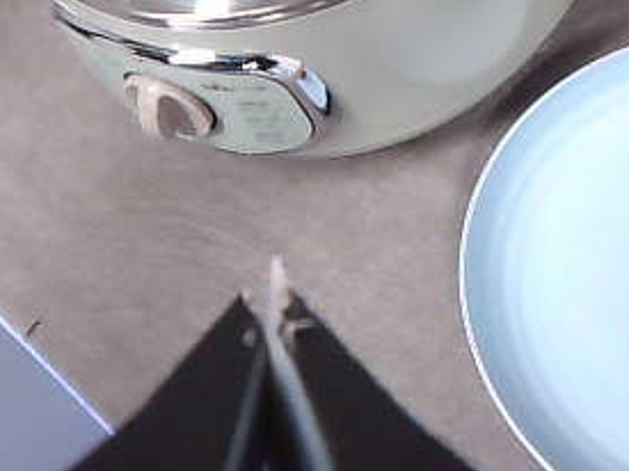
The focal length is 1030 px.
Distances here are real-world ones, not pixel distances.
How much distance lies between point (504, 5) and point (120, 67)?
15.1 centimetres

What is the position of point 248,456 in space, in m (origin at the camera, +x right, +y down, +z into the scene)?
(-0.007, 0.022, 0.107)

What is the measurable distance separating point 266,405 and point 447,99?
1.031 ft

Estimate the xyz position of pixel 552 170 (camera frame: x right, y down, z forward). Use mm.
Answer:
(97, -27, 427)

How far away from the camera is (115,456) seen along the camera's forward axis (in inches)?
3.56

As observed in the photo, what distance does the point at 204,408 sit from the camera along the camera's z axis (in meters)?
0.099

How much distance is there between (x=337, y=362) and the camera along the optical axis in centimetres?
11.1

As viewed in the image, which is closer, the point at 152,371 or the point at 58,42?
the point at 152,371

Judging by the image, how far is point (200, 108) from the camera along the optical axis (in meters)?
0.396

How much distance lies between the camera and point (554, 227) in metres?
0.424

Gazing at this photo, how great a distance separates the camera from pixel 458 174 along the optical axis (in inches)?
17.72

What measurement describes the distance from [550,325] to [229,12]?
176 mm

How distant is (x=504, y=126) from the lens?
17.74 inches

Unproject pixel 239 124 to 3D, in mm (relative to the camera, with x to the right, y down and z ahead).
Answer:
(-30, -44, 404)

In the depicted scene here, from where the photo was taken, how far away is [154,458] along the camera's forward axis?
0.090 meters

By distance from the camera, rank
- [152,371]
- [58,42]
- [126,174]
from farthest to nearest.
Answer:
[58,42]
[126,174]
[152,371]

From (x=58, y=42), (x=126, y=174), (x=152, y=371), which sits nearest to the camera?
(x=152, y=371)

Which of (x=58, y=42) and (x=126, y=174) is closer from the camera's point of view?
(x=126, y=174)

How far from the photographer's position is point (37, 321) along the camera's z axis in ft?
1.582

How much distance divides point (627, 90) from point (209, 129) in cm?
17.2

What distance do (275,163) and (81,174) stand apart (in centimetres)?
10.0

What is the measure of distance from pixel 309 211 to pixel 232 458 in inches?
14.59
